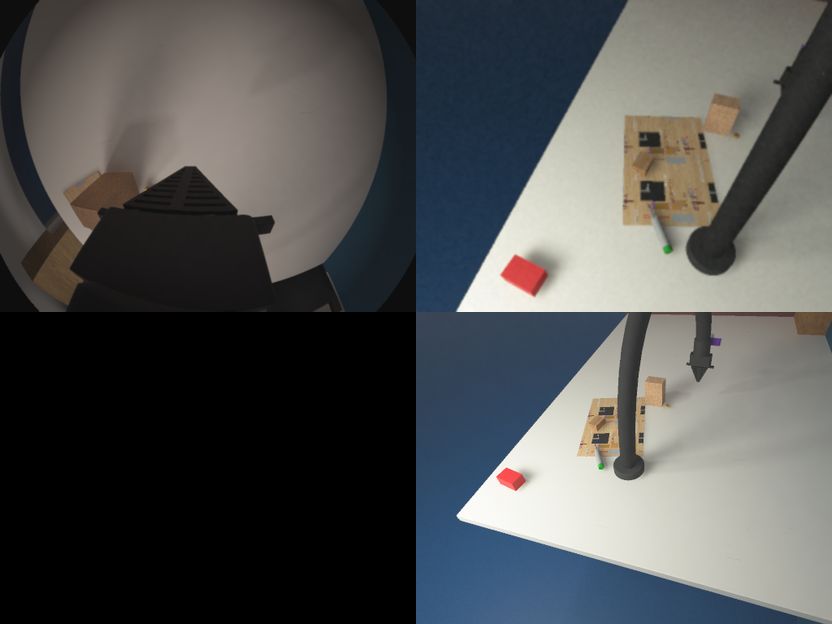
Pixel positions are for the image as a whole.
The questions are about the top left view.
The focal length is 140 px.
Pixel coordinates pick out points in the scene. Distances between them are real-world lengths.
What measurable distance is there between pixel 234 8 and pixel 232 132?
177 millimetres

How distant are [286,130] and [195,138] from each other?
4.98 inches

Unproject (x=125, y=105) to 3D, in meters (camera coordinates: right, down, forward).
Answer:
(-0.112, -0.070, 0.164)

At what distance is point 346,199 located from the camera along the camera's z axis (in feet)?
0.77

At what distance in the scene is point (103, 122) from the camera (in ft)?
0.56

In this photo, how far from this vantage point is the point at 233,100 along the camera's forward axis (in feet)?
0.54

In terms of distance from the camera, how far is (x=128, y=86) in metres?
0.15

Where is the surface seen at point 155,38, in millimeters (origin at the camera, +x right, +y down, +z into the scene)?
(-69, -152, 132)

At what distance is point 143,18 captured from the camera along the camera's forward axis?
117mm

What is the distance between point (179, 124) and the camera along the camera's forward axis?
6.91 inches

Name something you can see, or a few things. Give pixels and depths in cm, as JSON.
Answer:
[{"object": "box", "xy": [104, 196], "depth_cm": 13.9}]

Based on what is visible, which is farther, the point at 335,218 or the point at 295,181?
the point at 335,218

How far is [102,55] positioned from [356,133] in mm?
469

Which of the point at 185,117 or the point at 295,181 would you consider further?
the point at 295,181

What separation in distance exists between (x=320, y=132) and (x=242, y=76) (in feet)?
0.50

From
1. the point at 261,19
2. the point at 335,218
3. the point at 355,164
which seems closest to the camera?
the point at 261,19

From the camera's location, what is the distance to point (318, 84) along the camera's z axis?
0.487ft

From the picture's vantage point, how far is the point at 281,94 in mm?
159
